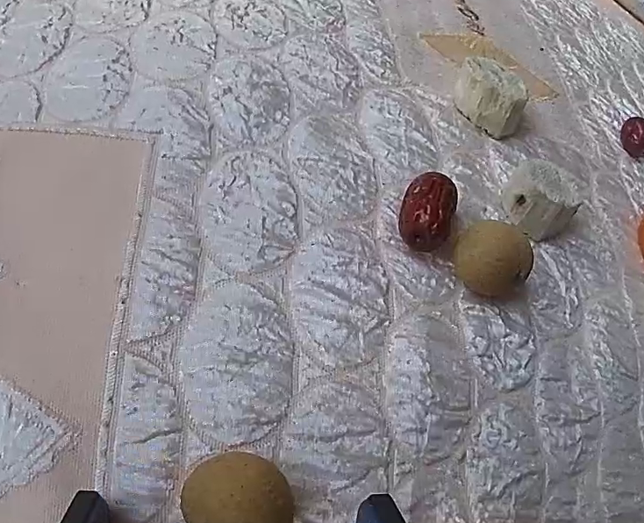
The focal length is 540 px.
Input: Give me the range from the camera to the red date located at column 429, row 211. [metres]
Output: 0.161 metres
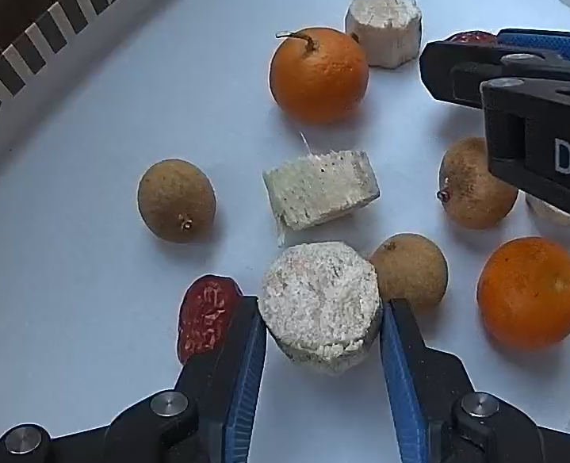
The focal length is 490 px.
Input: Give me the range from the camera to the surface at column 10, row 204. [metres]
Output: 0.161 metres
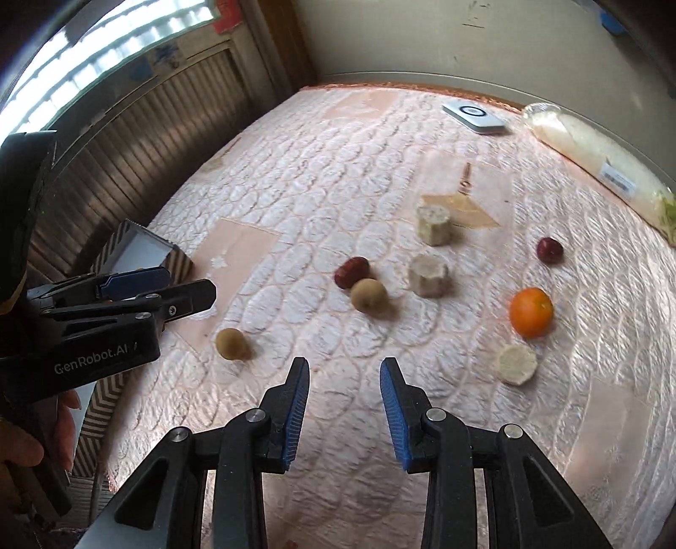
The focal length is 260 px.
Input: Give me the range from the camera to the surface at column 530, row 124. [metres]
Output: 0.231 metres
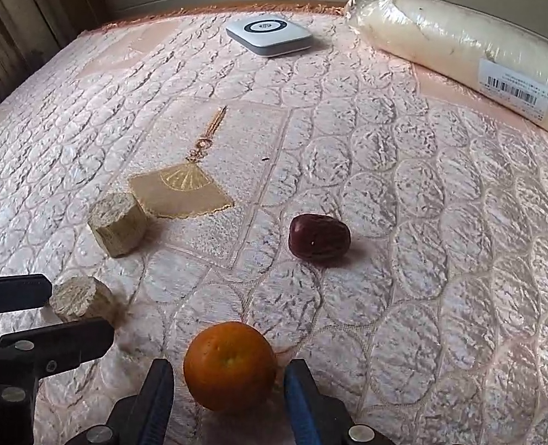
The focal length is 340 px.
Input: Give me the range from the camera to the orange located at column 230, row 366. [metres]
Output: 0.104 metres
